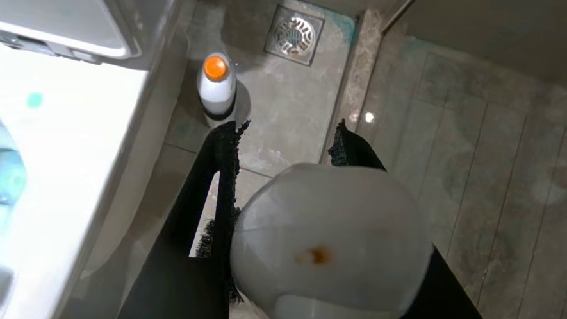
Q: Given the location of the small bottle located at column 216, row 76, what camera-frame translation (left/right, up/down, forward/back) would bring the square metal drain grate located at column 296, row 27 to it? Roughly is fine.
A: left 6 inches, then down 6 inches, then back 11 inches
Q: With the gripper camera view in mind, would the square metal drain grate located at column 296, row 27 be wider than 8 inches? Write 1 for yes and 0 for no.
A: 0
